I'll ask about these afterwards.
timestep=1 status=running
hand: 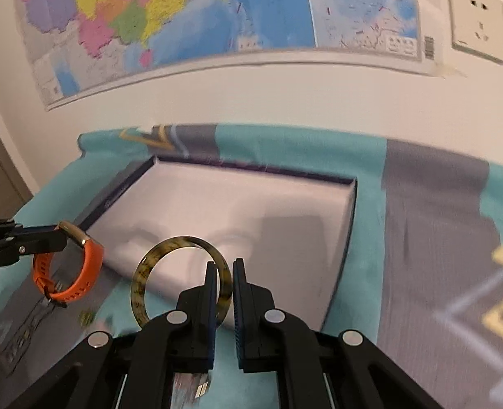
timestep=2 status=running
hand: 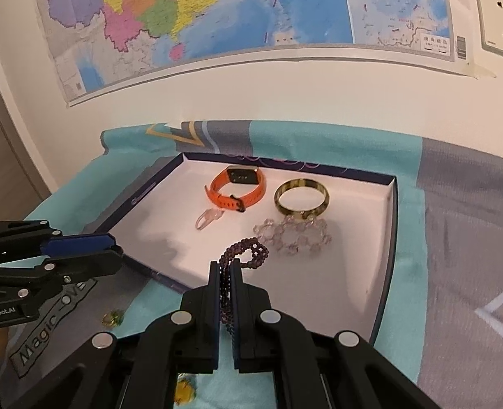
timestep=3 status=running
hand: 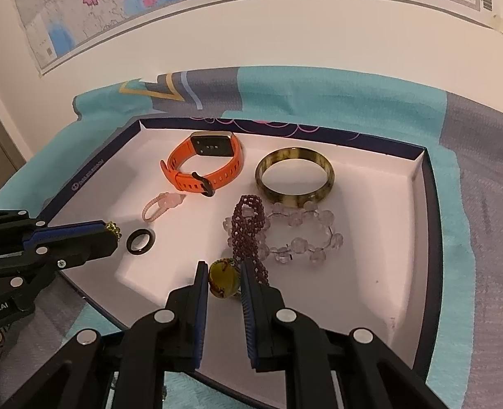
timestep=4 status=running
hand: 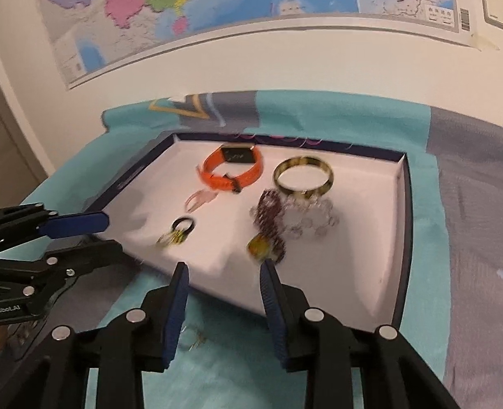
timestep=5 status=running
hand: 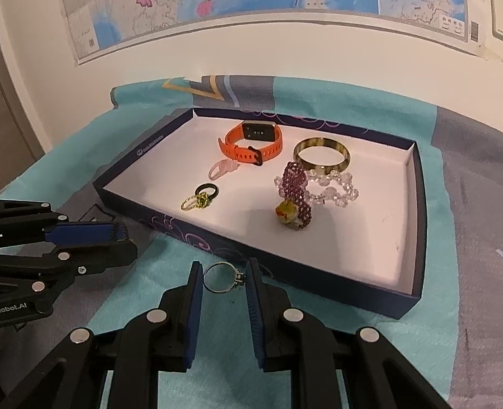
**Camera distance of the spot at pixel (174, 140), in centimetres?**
31.3 centimeters

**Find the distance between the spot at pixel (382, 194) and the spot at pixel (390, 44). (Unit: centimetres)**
22.2 centimeters

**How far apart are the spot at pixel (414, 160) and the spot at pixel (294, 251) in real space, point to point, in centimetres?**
16.4 centimeters

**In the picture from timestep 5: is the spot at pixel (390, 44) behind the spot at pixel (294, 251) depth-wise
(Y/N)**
Y

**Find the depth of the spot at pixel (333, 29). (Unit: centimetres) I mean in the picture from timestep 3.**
21.7 centimeters

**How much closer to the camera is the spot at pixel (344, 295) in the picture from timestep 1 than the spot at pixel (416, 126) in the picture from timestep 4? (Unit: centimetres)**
7.0 centimeters

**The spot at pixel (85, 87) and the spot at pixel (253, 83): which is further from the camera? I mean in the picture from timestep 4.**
The spot at pixel (85, 87)

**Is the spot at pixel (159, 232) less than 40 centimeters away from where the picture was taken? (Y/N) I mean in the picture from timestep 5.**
Y

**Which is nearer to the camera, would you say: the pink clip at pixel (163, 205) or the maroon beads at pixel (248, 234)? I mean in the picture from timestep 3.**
The maroon beads

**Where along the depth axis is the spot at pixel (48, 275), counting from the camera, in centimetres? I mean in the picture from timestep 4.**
10.4 centimeters

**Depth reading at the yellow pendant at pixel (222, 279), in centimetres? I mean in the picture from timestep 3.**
12.4 centimeters

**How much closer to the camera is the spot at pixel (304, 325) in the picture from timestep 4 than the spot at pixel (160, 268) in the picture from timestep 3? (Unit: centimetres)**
8.3 centimeters

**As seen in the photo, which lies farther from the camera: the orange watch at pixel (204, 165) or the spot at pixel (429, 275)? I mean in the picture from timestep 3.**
The orange watch at pixel (204, 165)

